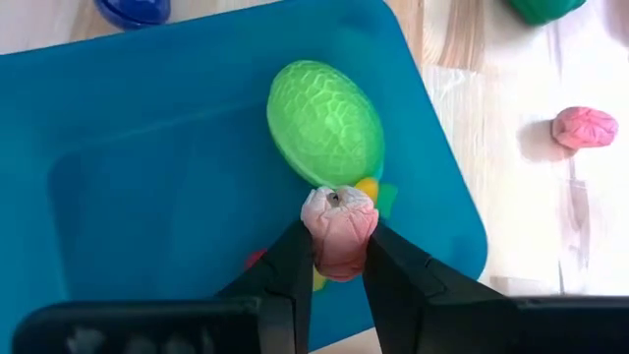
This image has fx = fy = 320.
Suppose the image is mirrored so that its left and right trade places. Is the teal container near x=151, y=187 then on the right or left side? Right
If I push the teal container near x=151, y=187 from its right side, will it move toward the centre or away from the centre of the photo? Away from the centre
